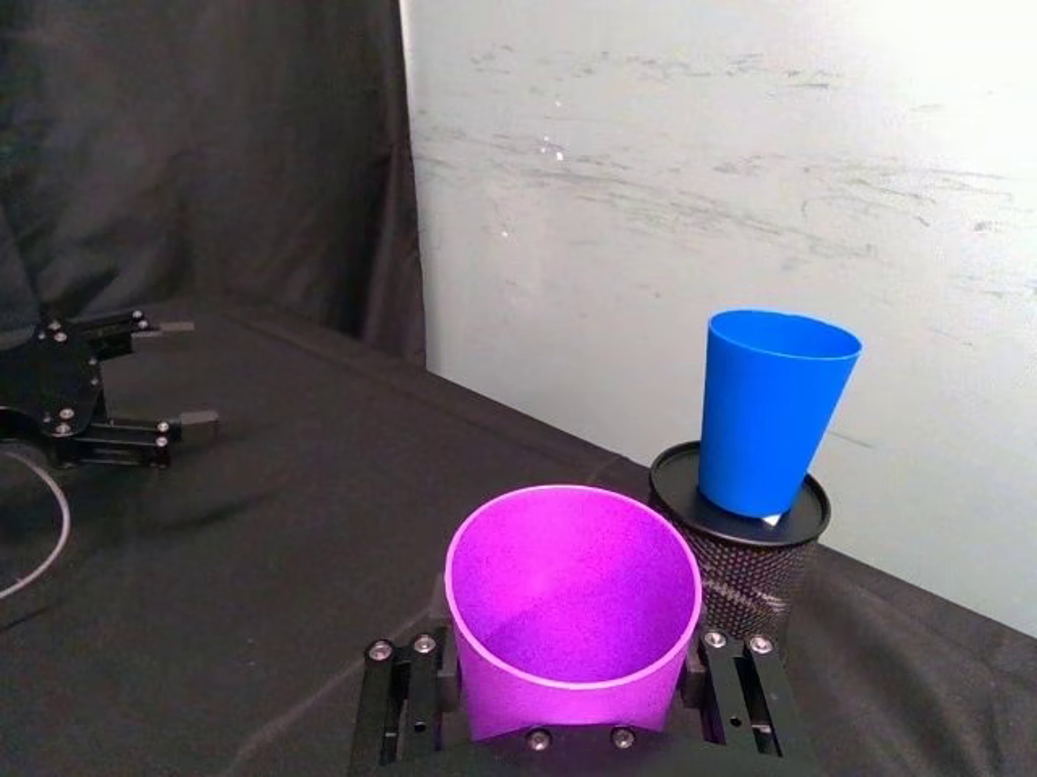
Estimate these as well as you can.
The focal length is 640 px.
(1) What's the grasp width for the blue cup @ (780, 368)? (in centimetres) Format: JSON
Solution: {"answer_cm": 5.1}
